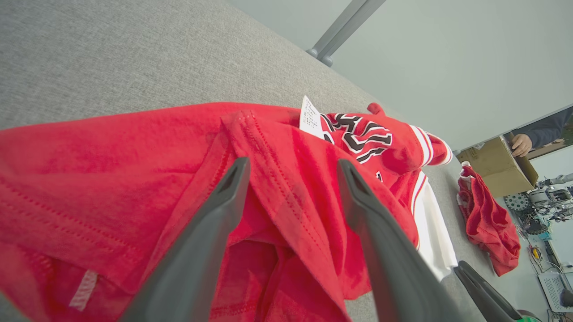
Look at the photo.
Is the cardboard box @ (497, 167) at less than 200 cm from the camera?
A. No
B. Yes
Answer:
B
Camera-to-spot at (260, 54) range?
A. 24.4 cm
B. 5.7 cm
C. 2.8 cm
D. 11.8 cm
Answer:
A
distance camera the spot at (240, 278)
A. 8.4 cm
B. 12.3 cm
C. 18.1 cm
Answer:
B
